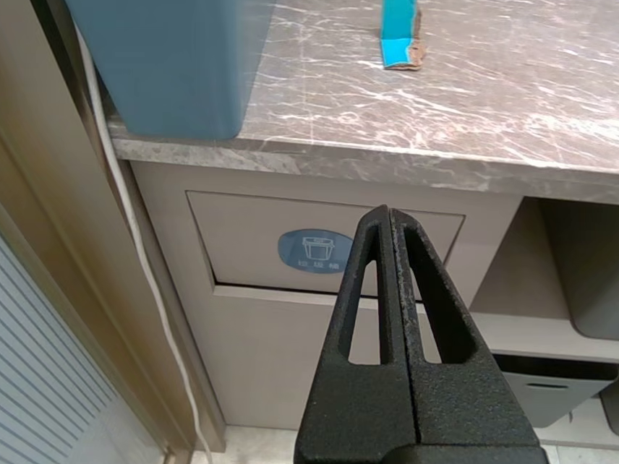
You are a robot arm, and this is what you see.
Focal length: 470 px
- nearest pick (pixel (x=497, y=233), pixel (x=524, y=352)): pixel (x=497, y=233)
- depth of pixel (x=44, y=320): 53cm
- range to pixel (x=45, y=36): 34cm
